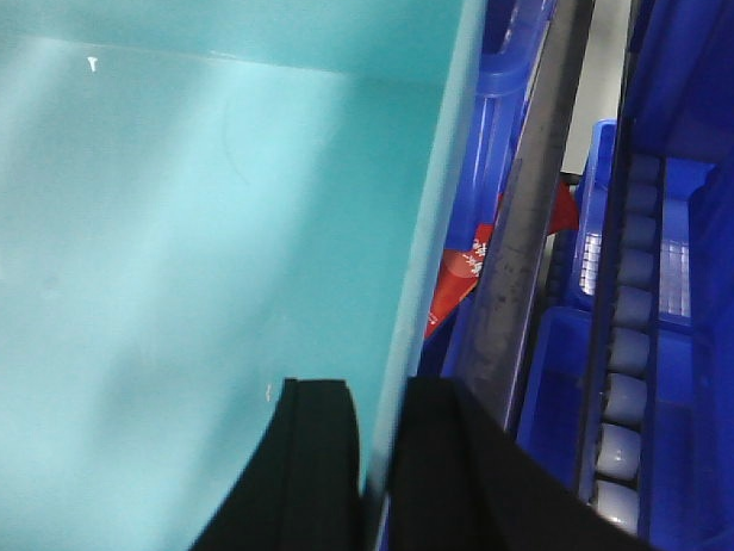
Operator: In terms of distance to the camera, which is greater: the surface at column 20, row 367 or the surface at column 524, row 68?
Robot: The surface at column 524, row 68, I'd say.
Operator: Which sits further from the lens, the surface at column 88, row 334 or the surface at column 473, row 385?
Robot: The surface at column 473, row 385 is further.
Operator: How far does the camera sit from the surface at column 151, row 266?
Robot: Its depth is about 0.226m.
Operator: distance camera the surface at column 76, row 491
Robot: Looks like 0.205m.
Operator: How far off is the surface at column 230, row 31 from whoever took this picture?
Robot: About 0.234m from the camera.
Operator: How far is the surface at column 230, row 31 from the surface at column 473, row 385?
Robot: approx 0.217m
